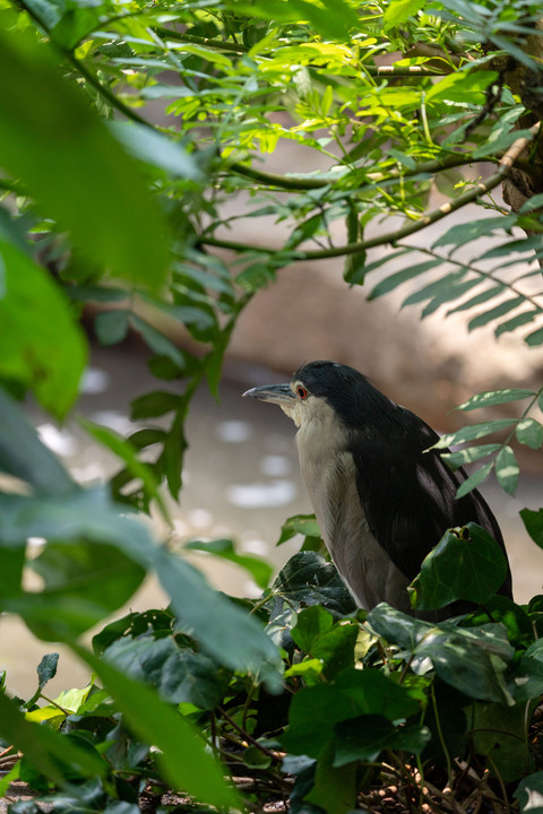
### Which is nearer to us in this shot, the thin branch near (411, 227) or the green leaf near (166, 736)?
green leaf

